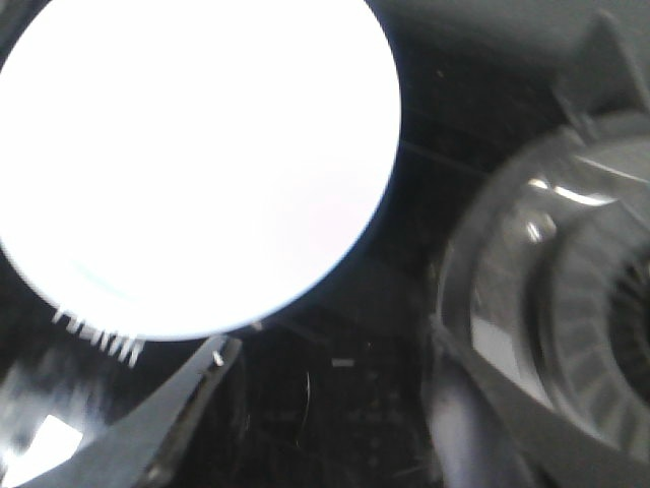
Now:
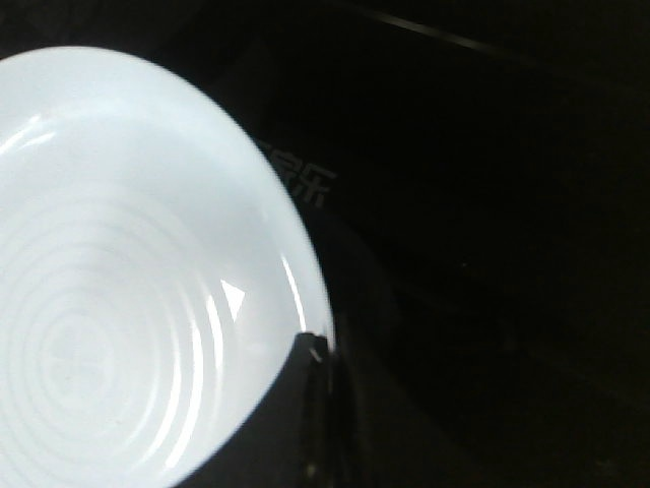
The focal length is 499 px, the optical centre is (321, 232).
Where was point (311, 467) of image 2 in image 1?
on the gripper
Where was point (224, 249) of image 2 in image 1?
out of view
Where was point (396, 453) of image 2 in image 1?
on the gripper
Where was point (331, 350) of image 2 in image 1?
on the gripper
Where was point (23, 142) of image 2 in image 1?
out of view
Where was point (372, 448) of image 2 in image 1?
on the gripper
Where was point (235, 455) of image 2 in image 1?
on the gripper
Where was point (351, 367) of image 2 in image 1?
on the gripper
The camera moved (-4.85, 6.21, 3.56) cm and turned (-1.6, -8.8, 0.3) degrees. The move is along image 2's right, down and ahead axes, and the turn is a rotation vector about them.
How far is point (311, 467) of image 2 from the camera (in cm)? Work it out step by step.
In image 1: it moves with the camera, so can't triangulate
Depth ≈ 6.5 cm
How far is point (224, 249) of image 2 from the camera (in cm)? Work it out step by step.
In image 1: out of view, so can't triangulate
Depth ≈ 12.4 cm
